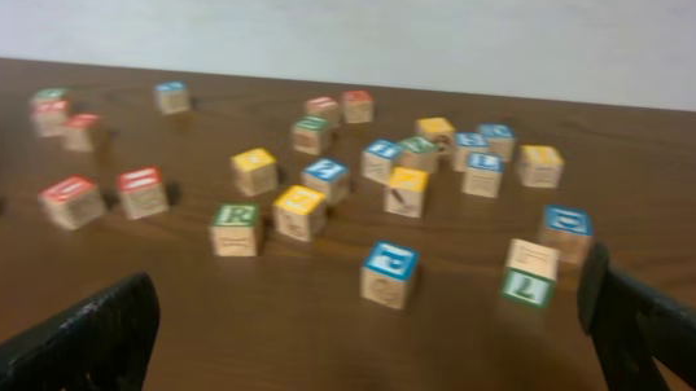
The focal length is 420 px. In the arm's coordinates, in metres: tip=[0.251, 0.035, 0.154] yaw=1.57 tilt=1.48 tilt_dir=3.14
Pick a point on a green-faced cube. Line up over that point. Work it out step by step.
Green-faced cube: at (235, 228)
Where the gripper would land: below the picture
Error right in the picture ≈ -0.097 m
Error up in the picture ≈ 0.180 m
Picture right, in the arm's axes = (cos(yaw), sin(yaw)) = (cos(1.57), sin(1.57)) = (0.001, 1.000)
Picture up, in the arm's axes = (-sin(yaw), cos(yaw)) = (-1.000, 0.001)
Move = error right × picture right + error up × picture up = -0.097 × (0.001, 1.000) + 0.180 × (-1.000, 0.001) = (-0.180, -0.097) m
New position = tip + move = (0.251, 0.035) + (-0.180, -0.097) = (0.071, -0.062) m
Distance to move = √((-0.180)² + (-0.097)²) = 0.204 m
Lined up before the move (within 0.02 m)? 0.204 ≥ 0.02, so no
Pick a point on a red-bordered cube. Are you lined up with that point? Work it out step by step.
Red-bordered cube: at (143, 197)
Where the gripper would land: below the picture
Error right in the picture ≈ -0.188 m
Error up in the picture ≈ 0.225 m
Picture right, in the arm's axes = (cos(yaw), sin(yaw)) = (cos(1.57), sin(1.57)) = (0.001, 1.000)
Picture up, in the arm's axes = (-sin(yaw), cos(yaw)) = (-1.000, 0.001)
Move = error right × picture right + error up × picture up = -0.188 × (0.001, 1.000) + 0.225 × (-1.000, 0.001) = (-0.225, -0.188) m
New position = tip + move = (0.251, 0.035) + (-0.225, -0.188) = (0.026, -0.153) m
Distance to move = √((-0.225)² + (-0.188)²) = 0.293 m
Lined up (within 0.02 m)? 0.293 ≥ 0.02, so no
